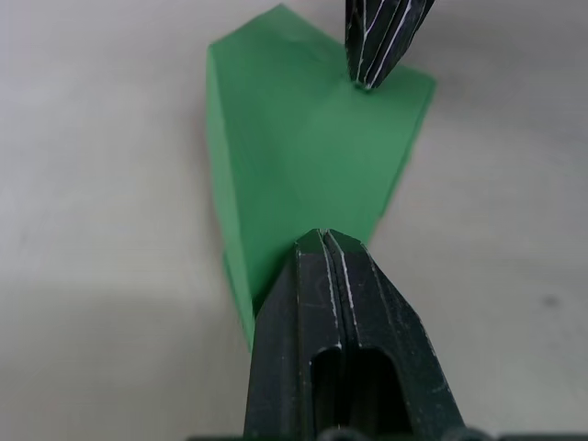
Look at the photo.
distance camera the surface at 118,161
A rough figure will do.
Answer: In camera coordinates, the surface at 118,161 has a depth of 5 inches.
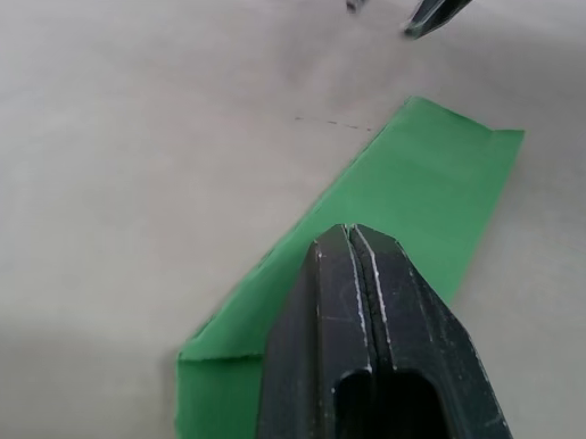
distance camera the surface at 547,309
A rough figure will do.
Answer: In camera coordinates, the surface at 547,309 has a depth of 4 inches.
